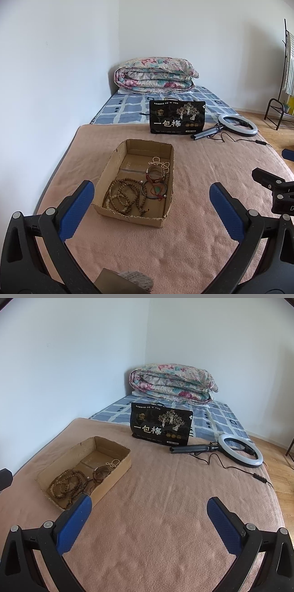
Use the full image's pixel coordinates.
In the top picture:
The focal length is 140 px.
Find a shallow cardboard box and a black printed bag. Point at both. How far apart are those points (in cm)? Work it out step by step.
Shallow cardboard box: pixel (109, 165), depth ≈ 37.5 cm
Black printed bag: pixel (177, 117), depth ≈ 56.6 cm
Gap in the image plane ≈ 28.0 cm
Depth gap = 56.6 - 37.5 = 19.1 cm
Straight-line distance = √(gap in the image plane² + depth gap²) = √(28.0² + 19.1²) = 33.9 cm
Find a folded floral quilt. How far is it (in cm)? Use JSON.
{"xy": [155, 76], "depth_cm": 110.7}
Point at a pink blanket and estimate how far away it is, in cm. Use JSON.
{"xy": [195, 237], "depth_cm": 25.2}
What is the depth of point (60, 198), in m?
0.322
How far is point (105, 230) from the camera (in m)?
0.267
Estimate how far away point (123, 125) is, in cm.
65.7
